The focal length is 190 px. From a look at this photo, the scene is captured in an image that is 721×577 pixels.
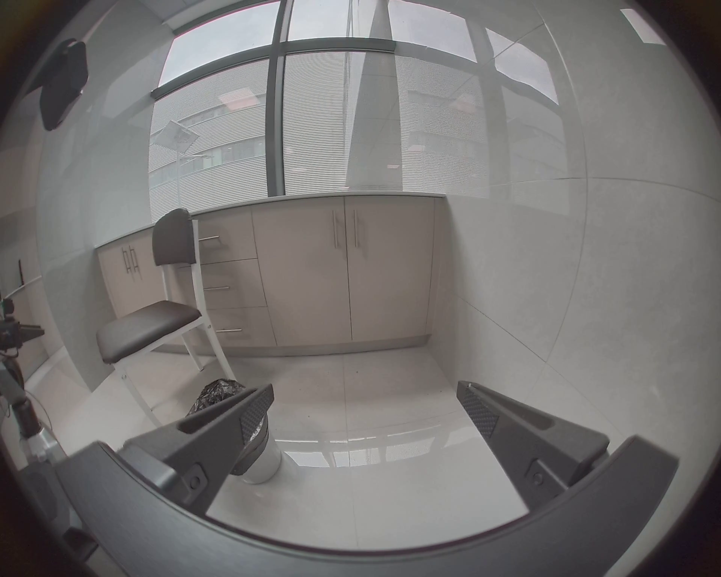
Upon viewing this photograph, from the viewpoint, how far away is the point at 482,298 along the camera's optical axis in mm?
565

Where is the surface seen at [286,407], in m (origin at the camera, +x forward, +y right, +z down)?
(0.693, -0.305, 0.486)

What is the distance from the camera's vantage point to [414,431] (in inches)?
23.33

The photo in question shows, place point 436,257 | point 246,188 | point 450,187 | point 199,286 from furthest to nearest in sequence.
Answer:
point 246,188 > point 436,257 > point 450,187 > point 199,286

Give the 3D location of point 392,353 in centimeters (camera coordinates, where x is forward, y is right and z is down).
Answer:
(101.8, 17.4, 34.9)

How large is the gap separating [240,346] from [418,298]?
927mm

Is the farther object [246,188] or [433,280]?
[246,188]

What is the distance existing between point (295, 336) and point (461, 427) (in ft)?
2.651

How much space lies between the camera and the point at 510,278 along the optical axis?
437 millimetres

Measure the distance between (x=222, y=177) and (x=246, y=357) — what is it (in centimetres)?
114.9

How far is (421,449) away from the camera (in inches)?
20.73

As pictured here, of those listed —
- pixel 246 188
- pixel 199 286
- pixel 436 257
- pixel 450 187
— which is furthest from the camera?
pixel 246 188

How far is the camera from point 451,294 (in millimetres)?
758

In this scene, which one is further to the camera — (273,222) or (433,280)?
(433,280)

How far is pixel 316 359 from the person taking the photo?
98.2cm

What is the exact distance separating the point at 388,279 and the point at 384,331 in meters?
0.259

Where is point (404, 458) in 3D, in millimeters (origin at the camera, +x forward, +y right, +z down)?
(504, 144, 554)

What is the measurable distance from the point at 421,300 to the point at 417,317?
8.9cm

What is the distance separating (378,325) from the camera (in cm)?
90.5

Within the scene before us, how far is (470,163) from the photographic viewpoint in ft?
1.711

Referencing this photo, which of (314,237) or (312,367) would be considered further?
(312,367)

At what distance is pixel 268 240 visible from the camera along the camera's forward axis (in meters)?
0.728

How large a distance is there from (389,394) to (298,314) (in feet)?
1.745
